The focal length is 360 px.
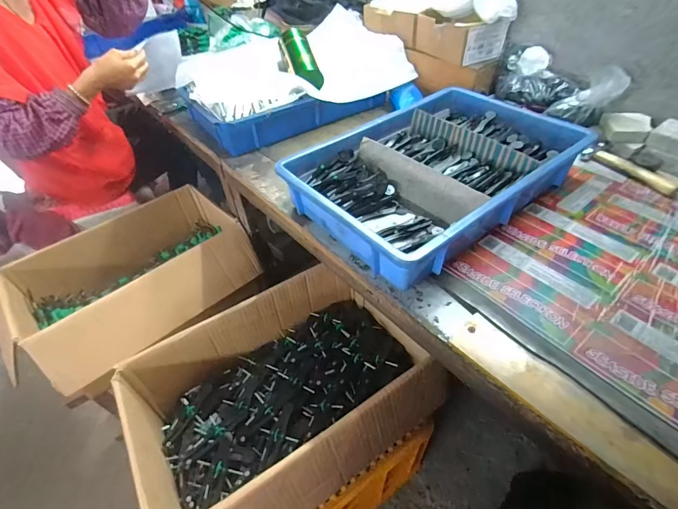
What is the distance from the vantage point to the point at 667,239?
0.54 m

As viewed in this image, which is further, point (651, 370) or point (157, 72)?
point (157, 72)

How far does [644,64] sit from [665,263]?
16.85 inches

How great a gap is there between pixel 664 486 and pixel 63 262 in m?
1.10

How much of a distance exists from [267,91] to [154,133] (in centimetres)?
66.1

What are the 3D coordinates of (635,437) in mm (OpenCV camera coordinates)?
(276, 170, 342)

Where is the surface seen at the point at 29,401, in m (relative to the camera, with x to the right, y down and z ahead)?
(-0.891, 0.424, 1.026)

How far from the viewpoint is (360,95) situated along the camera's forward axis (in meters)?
0.82

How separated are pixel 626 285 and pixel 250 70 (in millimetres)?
758

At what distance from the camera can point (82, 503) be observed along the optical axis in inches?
34.99

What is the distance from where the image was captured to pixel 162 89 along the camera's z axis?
953 millimetres

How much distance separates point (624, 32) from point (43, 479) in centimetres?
165.6

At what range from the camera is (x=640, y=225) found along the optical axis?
1.858 feet

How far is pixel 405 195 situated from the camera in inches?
23.04

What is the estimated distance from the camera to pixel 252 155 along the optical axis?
0.75 m

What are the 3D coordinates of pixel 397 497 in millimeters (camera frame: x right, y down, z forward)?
(139, 577, 861)

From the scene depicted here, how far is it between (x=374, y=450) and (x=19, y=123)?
90.2 cm

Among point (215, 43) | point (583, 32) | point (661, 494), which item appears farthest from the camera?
point (215, 43)

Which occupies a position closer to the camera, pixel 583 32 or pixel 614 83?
pixel 614 83

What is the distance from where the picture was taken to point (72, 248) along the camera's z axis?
0.86 m

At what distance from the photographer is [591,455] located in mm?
330

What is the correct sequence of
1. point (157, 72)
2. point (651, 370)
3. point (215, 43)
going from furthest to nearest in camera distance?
point (215, 43)
point (157, 72)
point (651, 370)

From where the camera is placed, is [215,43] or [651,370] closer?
[651,370]
